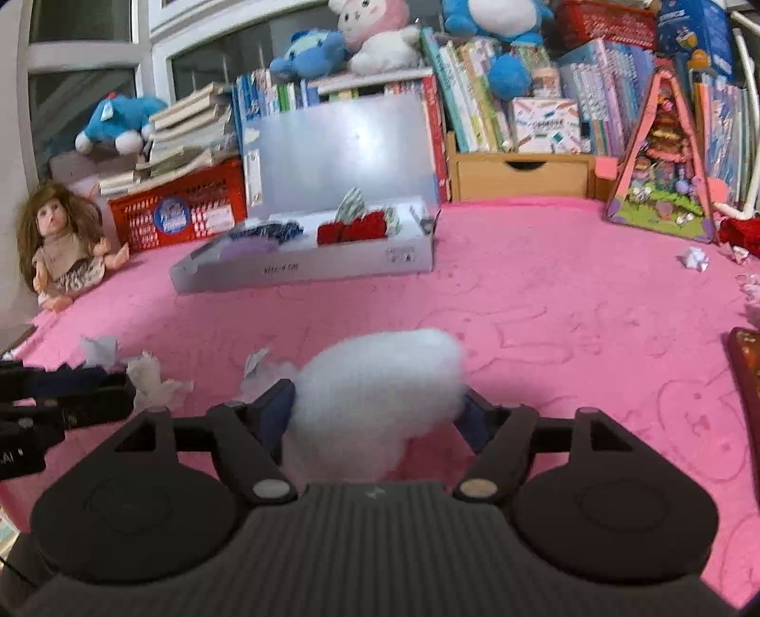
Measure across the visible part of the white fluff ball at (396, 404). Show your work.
Physical size ≈ 6.0 cm
Edges: (291, 414), (463, 399)
Size in pixels = √((463 − 291)² + (414 − 399)²) = 173 px
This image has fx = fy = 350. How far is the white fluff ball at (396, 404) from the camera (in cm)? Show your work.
Depth = focal length × physical size ÷ size in pixels = 350 × 6.0 ÷ 173 = 12.1 cm
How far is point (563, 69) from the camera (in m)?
0.455
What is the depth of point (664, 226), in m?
0.370
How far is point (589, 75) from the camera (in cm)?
43.3
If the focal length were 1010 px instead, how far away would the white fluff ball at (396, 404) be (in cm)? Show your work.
Depth = focal length × physical size ÷ size in pixels = 1010 × 6.0 ÷ 173 = 35.0 cm
